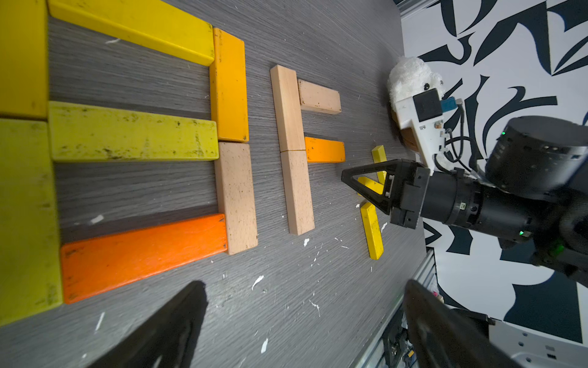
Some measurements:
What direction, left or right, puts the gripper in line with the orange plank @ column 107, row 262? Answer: Left.
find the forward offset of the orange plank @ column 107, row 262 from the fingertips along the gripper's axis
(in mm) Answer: ~23 mm.
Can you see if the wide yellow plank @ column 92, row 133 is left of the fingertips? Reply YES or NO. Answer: YES.
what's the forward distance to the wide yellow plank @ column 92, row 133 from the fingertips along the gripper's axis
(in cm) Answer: ~5.4 cm.
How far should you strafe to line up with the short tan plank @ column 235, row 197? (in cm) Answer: Left by 5.4 cm.
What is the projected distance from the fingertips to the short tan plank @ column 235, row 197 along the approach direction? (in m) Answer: ~0.089 m.
